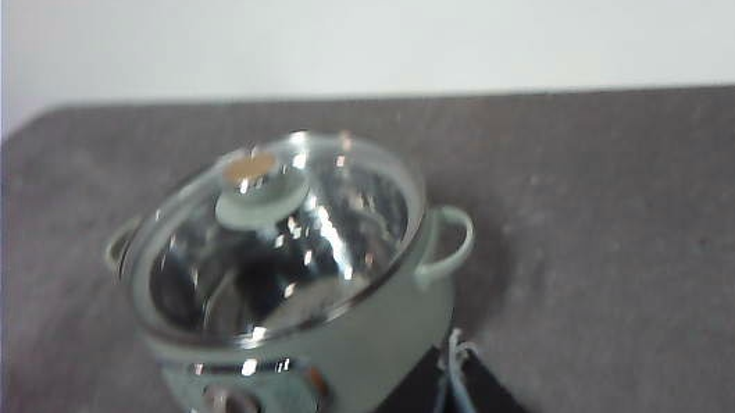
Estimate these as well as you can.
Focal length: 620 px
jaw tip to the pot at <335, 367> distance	31cm
